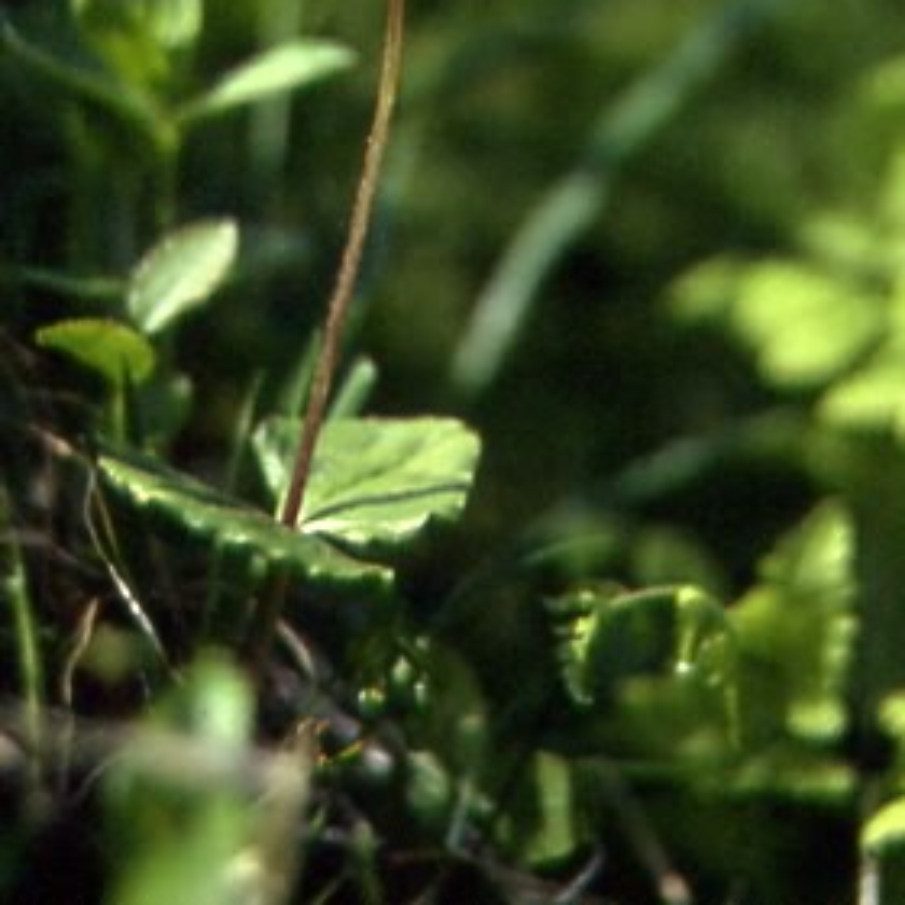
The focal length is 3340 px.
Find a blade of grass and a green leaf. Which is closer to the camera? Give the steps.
Blade of grass: pixel (641, 127), depth ~ 38.2 cm
Green leaf: pixel (234, 521), depth ~ 26.2 cm
Compare the depths: 26.2 < 38.2
Closer: green leaf
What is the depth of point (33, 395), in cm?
30.0
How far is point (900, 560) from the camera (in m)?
0.343
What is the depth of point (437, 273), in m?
0.410
